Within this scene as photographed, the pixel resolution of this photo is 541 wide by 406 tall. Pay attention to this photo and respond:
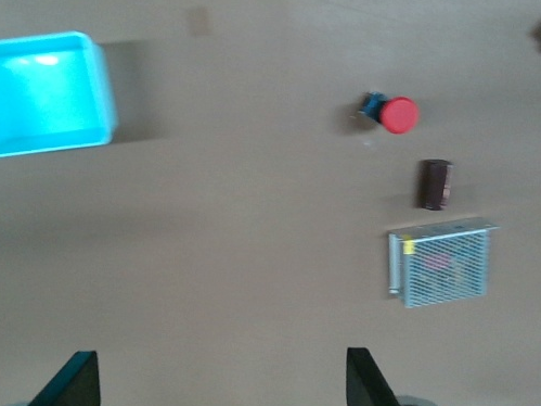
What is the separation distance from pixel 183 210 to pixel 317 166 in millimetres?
173

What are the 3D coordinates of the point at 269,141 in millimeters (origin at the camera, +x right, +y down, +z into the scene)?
(-2, -73, 504)

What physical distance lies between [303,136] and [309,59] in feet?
0.290

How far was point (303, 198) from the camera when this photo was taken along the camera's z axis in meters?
0.532

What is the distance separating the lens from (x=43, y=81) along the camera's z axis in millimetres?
450

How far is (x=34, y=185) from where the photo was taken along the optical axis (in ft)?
1.590

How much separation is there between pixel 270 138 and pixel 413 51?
19.3 cm

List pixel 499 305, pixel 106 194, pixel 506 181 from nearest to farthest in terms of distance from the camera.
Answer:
pixel 106 194 < pixel 506 181 < pixel 499 305

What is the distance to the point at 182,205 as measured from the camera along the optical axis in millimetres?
515

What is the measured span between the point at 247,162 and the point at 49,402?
41.1 cm

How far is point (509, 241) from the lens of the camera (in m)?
0.589

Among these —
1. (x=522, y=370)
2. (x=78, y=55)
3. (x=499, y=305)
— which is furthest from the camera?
(x=522, y=370)

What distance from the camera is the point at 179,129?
1.596 feet

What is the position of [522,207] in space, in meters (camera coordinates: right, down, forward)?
(0.337, 0.006, 0.575)

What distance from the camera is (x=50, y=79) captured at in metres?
0.450

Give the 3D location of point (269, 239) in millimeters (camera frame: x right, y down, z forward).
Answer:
(-2, 47, 544)

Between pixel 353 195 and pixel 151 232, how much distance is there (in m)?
0.260

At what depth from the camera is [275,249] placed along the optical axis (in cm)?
54.9

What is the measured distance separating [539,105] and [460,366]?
38.9cm

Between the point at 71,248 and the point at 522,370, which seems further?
the point at 522,370

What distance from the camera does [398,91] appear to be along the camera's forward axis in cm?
50.5

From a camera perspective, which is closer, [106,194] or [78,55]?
[78,55]

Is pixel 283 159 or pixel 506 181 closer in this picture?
pixel 283 159
